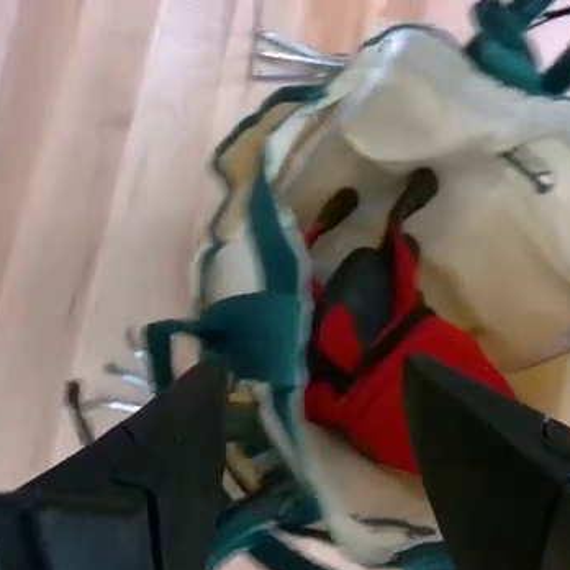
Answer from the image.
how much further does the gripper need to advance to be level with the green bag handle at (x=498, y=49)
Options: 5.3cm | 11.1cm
11.1cm

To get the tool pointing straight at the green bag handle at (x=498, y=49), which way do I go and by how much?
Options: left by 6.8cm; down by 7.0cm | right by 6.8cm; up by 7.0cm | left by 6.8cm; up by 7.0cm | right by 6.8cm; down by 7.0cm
right by 6.8cm; up by 7.0cm

